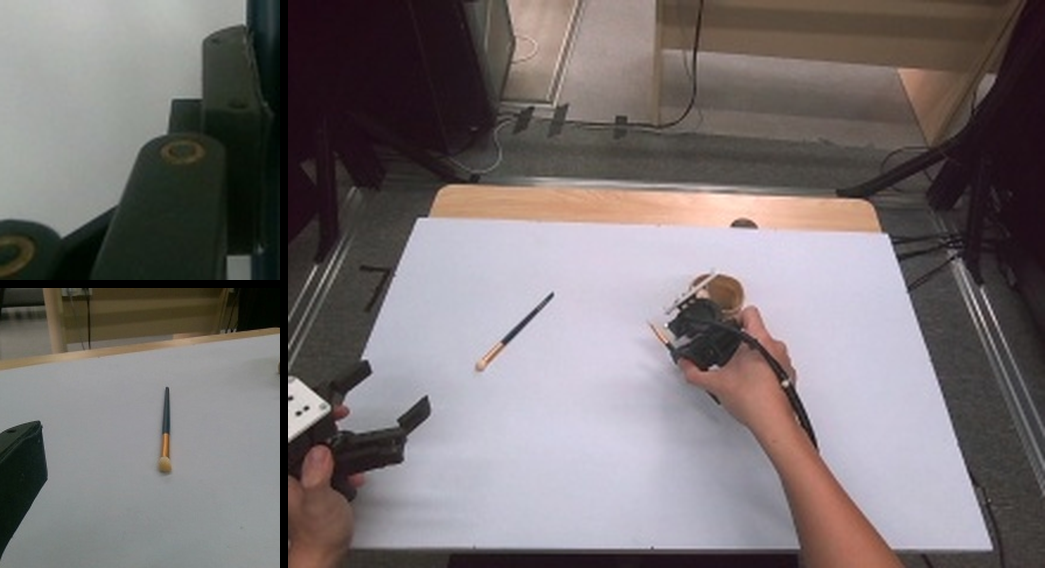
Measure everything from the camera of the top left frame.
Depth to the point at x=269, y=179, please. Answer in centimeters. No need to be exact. Roughly 10 centimeters from the viewpoint.
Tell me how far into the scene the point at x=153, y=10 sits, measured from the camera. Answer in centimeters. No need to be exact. The camera is 13 centimeters from the point at x=153, y=10.
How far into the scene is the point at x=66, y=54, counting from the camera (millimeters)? Its depth is about 137 millimeters.
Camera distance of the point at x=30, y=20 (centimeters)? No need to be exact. It's about 14 centimeters away.
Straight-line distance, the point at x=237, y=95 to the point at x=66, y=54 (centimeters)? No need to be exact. They're about 7 centimeters apart.
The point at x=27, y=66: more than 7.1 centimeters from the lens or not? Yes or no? yes
